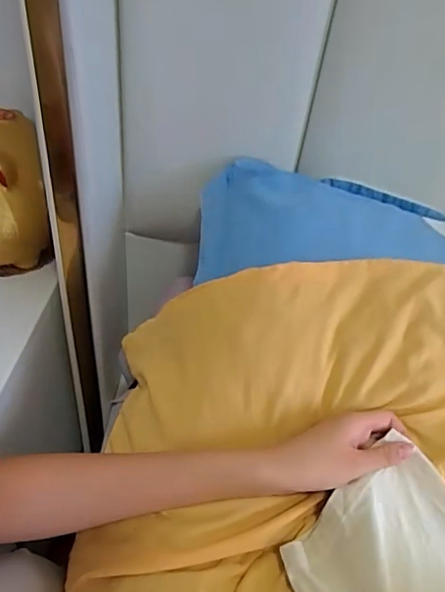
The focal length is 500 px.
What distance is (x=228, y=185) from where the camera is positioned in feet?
1.918

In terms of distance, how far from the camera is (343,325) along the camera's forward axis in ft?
1.406

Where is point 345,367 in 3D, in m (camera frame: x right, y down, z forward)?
(0.102, 0.066, 0.420)

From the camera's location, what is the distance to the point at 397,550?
0.328m

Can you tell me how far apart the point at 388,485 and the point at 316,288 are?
170 millimetres

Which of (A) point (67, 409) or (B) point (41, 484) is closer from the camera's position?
(B) point (41, 484)

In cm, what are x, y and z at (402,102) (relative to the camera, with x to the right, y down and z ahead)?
(16.9, -16.9, 55.1)

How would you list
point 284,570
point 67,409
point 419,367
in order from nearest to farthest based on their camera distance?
point 284,570
point 419,367
point 67,409

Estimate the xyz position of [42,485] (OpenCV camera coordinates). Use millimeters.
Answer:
(-141, 150, 360)

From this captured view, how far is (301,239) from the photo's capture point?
55.1cm

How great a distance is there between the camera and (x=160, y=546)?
356 millimetres

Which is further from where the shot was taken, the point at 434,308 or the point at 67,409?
the point at 67,409

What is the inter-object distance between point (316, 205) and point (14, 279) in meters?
0.409

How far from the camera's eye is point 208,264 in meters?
0.548

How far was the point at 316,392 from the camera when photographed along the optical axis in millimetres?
413

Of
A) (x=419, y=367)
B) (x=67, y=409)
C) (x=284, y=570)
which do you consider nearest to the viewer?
(x=284, y=570)

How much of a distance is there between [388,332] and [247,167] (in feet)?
0.840

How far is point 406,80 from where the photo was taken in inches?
21.73

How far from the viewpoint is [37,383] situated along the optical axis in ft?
2.202

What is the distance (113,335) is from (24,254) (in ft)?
0.564

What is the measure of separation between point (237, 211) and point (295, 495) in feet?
1.016

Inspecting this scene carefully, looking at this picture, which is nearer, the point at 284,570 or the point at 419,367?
the point at 284,570

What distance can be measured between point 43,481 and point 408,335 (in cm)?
32.2
